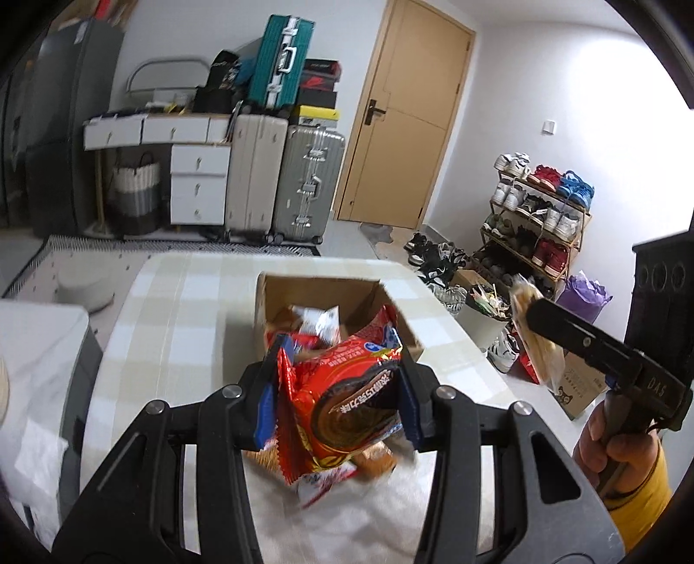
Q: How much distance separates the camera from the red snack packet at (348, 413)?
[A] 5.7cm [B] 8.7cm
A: B
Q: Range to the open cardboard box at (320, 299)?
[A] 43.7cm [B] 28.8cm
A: A
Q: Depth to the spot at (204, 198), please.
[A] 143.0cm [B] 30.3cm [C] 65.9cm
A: A
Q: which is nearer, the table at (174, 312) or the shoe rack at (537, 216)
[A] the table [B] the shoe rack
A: A
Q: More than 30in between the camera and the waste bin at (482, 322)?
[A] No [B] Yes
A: B
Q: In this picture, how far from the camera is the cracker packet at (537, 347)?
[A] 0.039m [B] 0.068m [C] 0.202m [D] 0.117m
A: D
